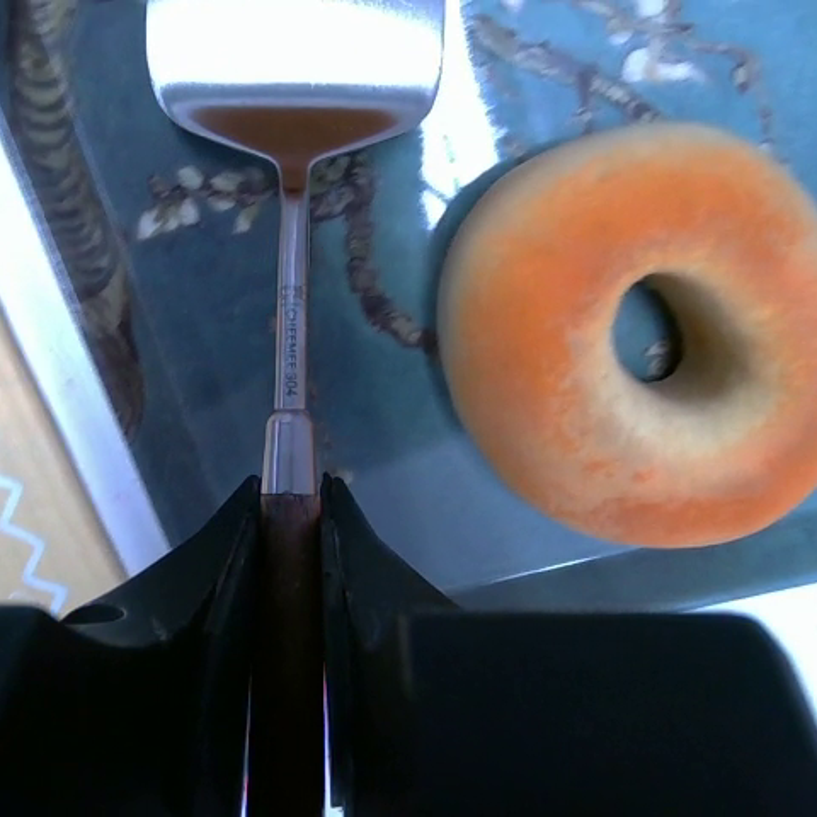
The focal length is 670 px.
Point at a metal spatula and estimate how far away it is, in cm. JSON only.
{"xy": [295, 84], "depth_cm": 12.9}
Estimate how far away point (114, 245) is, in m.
0.165
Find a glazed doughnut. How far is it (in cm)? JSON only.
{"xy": [703, 455], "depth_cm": 13.7}
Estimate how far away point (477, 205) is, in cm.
14.0
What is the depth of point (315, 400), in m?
0.176
